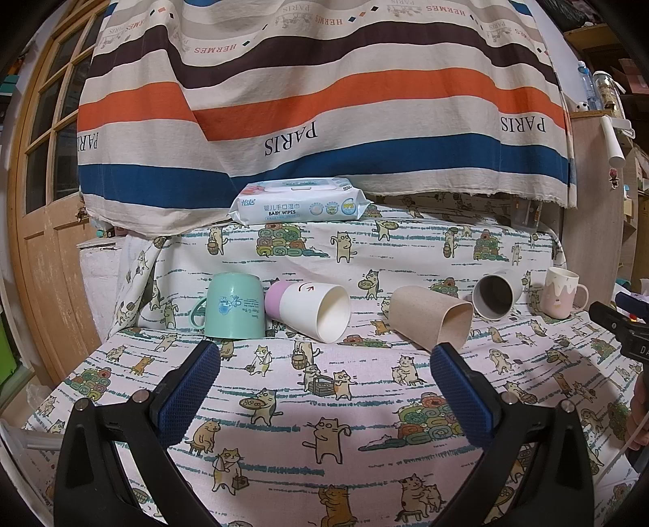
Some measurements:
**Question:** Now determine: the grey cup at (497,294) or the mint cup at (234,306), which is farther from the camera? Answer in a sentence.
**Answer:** The grey cup sits farther back.

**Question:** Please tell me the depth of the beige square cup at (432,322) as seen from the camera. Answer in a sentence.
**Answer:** That's 0.269m.

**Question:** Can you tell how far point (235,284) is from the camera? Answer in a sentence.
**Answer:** That's 0.326m.

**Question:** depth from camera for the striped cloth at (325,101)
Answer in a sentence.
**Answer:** Its depth is about 0.387m.

